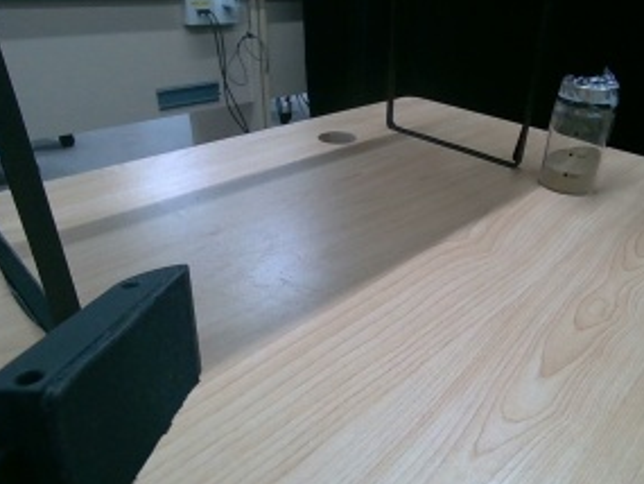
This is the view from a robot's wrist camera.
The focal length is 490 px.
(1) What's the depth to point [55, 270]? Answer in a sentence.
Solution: The distance between the lens and point [55, 270] is 9.9 inches.
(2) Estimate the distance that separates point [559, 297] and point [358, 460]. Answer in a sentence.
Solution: The real-world distance between point [559, 297] and point [358, 460] is approximately 8.7 inches.
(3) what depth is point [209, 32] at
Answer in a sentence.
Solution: From the viewpoint of this photo, point [209, 32] is 65.7 inches away.
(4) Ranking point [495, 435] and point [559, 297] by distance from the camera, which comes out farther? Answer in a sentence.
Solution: In this photo, of point [495, 435] and point [559, 297], the more distant one is point [559, 297].
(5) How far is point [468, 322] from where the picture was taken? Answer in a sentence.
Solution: The camera is separated from point [468, 322] by 13.8 inches.
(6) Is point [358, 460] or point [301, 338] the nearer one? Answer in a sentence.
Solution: In the comparison between point [358, 460] and point [301, 338], the closer to the camera is point [358, 460].
